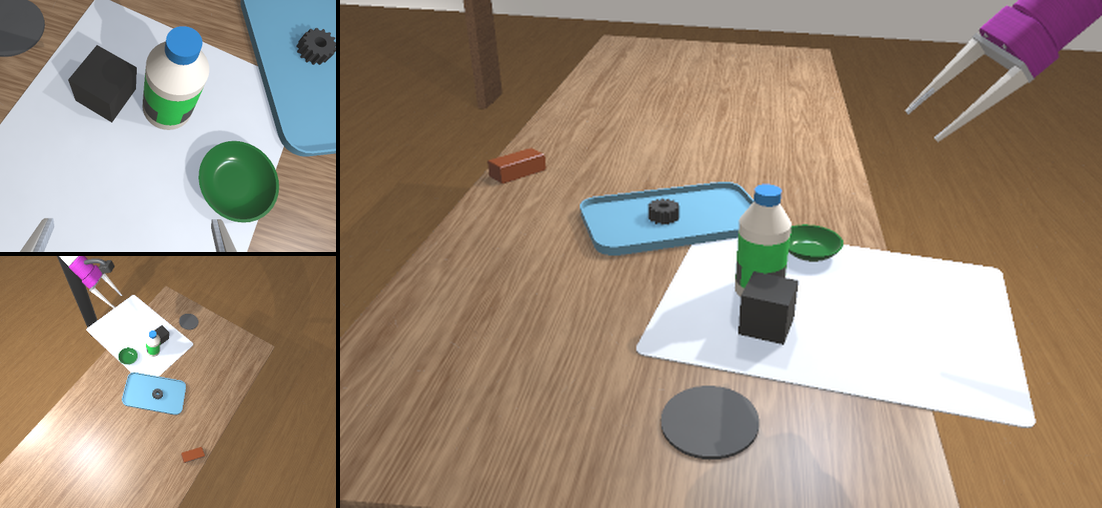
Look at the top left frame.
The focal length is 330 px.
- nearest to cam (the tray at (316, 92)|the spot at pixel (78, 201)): The spot at pixel (78, 201)
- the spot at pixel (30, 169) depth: 35cm
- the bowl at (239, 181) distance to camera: 36cm
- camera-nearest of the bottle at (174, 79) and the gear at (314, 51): The bottle
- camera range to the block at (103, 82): 34cm
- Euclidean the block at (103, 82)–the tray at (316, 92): 26cm
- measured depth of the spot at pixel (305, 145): 39cm
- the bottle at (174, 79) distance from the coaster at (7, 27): 25cm
